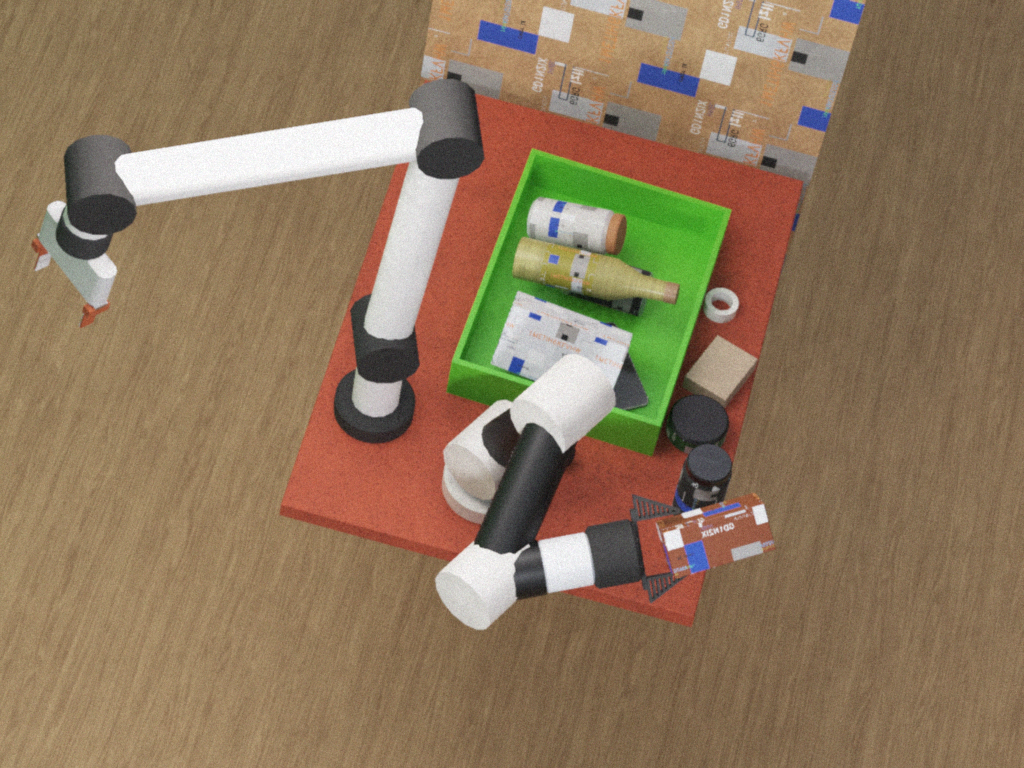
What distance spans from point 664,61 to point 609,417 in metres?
0.58

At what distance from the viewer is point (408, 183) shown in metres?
4.46

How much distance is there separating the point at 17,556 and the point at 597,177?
127.1cm

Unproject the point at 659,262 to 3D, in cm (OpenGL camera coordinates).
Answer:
(21.2, 17.5, -510.2)

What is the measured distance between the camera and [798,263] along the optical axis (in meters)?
6.28

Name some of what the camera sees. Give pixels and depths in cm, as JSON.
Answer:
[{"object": "bottle", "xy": [587, 273], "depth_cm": 493.4}]

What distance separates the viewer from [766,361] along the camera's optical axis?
6.15 m

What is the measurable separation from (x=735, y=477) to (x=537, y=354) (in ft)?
3.91

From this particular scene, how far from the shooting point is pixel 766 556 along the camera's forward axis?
5.92m

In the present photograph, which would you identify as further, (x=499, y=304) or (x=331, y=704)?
(x=331, y=704)

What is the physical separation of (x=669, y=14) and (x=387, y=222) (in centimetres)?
50.1

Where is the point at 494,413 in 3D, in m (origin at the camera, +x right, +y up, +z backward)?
(-0.023, -0.040, -4.759)

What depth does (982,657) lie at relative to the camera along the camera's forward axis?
19.229 feet

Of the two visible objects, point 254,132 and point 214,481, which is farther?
point 254,132

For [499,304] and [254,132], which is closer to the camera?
[499,304]

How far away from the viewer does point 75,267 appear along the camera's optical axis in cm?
450.5

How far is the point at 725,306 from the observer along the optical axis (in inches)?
199.82

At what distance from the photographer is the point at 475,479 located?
474.8 centimetres
